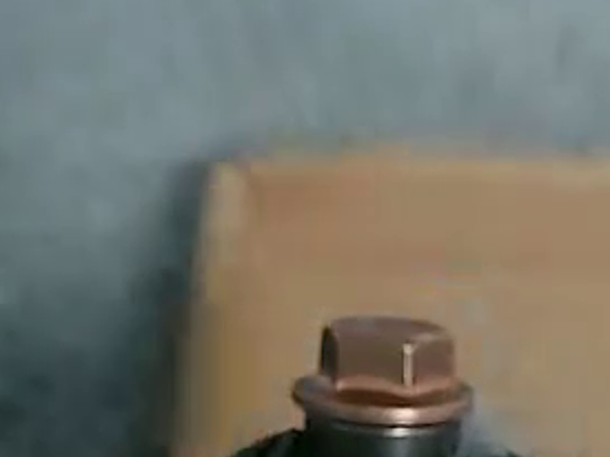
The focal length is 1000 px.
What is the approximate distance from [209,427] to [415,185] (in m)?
0.07

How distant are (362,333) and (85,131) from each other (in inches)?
7.54

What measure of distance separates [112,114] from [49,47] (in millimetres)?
31

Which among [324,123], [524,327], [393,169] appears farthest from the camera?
[324,123]

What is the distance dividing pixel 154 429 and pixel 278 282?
0.05 meters

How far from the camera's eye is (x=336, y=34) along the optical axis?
296 mm

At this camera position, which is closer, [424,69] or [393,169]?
[393,169]

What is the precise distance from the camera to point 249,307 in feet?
0.82

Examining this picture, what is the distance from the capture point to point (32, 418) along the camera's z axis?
0.24 meters

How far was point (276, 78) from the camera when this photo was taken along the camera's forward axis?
0.29 metres

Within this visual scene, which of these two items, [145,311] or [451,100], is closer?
[145,311]

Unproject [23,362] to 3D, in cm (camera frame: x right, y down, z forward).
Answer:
(-6.7, 3.2, 25.0)

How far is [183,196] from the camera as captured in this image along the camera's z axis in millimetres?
271

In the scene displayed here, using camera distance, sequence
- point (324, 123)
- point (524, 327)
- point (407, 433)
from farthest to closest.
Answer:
point (324, 123)
point (524, 327)
point (407, 433)

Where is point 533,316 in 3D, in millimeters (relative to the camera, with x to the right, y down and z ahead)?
(57, 22, 244)

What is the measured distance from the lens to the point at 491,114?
27.9 centimetres

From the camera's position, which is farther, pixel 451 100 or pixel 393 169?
pixel 451 100

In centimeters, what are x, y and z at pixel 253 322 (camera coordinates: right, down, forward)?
(-1.2, 2.3, 24.8)

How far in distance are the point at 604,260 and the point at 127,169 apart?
0.421 ft

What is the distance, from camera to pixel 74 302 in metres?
0.26

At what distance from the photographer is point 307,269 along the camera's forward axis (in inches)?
10.03

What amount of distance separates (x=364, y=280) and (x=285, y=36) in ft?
0.28

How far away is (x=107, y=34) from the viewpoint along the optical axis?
301mm
